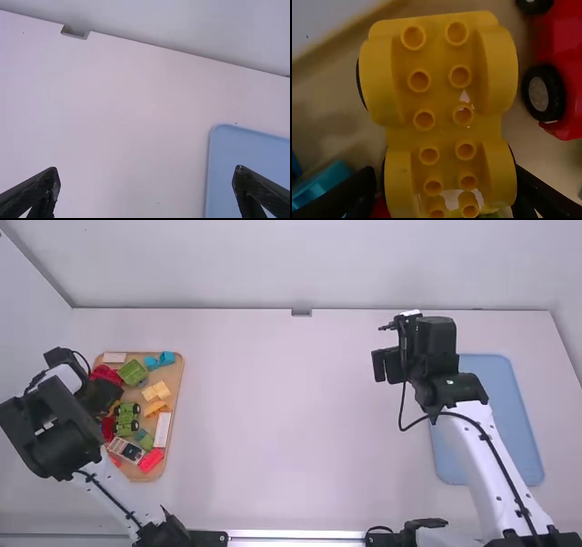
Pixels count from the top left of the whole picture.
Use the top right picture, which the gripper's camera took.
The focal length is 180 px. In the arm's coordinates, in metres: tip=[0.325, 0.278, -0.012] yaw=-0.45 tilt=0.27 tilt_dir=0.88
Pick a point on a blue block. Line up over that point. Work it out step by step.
Blue block: pixel (321, 184)
Spot straight below the gripper: (441, 175)
Error right in the image: about -0.057 m
Error up in the image: about 0.003 m
Image right, in the arm's axes = (cos(yaw), sin(yaw)) = (cos(-0.45), sin(-0.45)) = (0.900, -0.435)
Image up, in the arm's axes = (-sin(yaw), cos(yaw)) = (0.435, 0.900)
Move = error right * image right + error up * image up = -0.057 * (0.900, -0.435) + 0.003 * (0.435, 0.900) = (-0.050, 0.027) m
New position = tip + move = (0.325, 0.278) + (-0.050, 0.027) = (0.275, 0.305) m
Distance to move = sqrt((-0.050)^2 + 0.027^2) = 0.057 m
Lined up before the move (within 0.02 m)? 0.057 >= 0.02, so no
